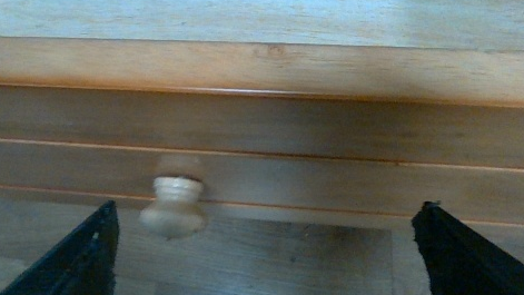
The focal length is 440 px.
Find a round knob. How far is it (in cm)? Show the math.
Position in the image: (175, 216)
Edge pixels: (172, 177), (172, 237)
Apparent size = 237 - 177 = 60 px
Actual size: about 2.1 cm
Distance from the camera = focal length * actual size / apparent size = 440 * 2.1 / 60 = 15.4 cm
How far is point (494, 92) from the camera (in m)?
0.09
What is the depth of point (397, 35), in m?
0.22
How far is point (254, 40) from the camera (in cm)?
23.0
